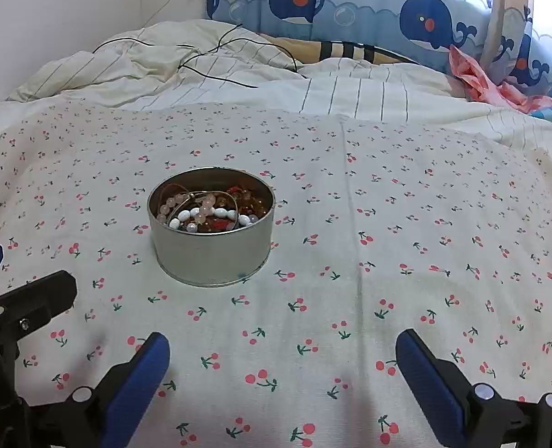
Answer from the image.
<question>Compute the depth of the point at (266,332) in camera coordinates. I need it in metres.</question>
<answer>Roughly 0.166 m</answer>
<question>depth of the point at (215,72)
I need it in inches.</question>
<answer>Roughly 27.4 in</answer>
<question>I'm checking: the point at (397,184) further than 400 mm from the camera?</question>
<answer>No</answer>
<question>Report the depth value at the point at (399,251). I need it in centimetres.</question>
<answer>Roughly 21.2 cm</answer>
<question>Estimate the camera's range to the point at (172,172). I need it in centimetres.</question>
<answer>Roughly 31.7 cm</answer>
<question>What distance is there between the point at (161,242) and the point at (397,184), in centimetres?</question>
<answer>Roughly 26.1 cm</answer>
